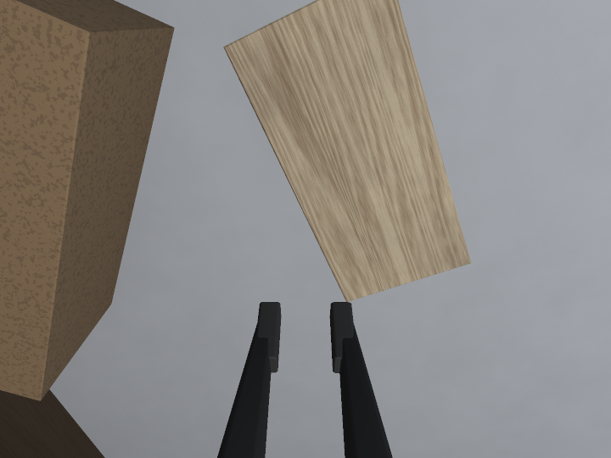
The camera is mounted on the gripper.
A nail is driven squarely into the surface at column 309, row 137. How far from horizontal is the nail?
90°
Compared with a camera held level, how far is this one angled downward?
61°
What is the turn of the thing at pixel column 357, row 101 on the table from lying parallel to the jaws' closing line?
66°
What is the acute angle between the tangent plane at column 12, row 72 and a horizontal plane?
0°
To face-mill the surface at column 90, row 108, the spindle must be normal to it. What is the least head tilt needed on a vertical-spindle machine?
90°
